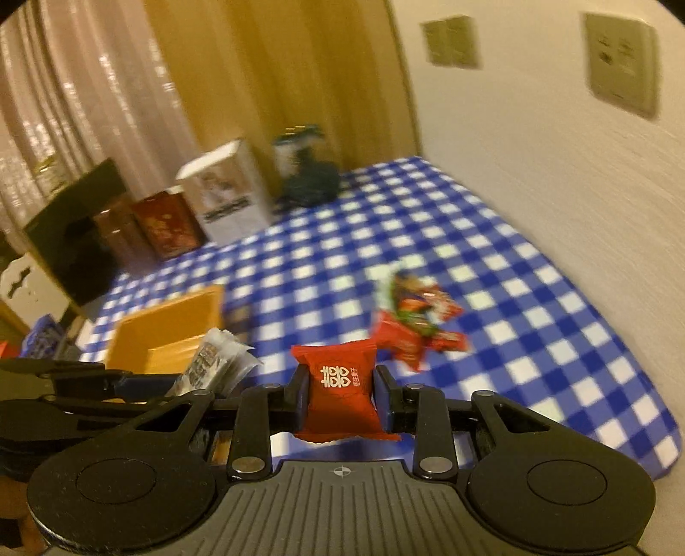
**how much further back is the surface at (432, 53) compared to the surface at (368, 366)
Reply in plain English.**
The surface at (432, 53) is farther from the camera than the surface at (368, 366) by 32 cm.

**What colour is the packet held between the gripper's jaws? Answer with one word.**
Red

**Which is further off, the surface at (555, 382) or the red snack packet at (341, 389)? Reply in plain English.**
Of the surface at (555, 382) and the red snack packet at (341, 389), the more remote from the camera is the surface at (555, 382).

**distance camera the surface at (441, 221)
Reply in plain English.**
The distance between the lens and the surface at (441, 221) is 51 cm.

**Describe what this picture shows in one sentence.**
A black gripper holds a small red packet in front of a table with a blue and white checked cloth, with more packets, a tray and some boxes on it.

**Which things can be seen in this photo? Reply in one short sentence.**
There are a black gripper, small wrapped packets, a yellow tray, boxes, a checked tablecloth, curtains and wall sockets or switches.

